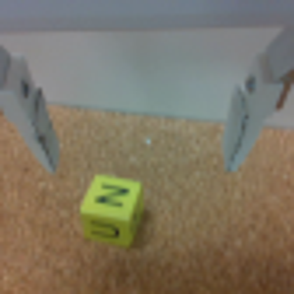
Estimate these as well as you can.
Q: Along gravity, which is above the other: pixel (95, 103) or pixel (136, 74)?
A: pixel (136, 74)
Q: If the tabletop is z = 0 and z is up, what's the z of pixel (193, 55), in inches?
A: ~2.5 inches
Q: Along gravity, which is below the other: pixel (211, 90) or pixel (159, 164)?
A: pixel (159, 164)
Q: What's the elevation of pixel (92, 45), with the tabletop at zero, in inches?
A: ~2.5 inches
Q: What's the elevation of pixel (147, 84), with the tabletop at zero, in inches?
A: ~1.2 inches
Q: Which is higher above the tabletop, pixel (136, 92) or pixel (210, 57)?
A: pixel (210, 57)
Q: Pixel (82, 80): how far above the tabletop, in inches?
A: ~1.0 inches
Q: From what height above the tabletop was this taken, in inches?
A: ~9.4 inches
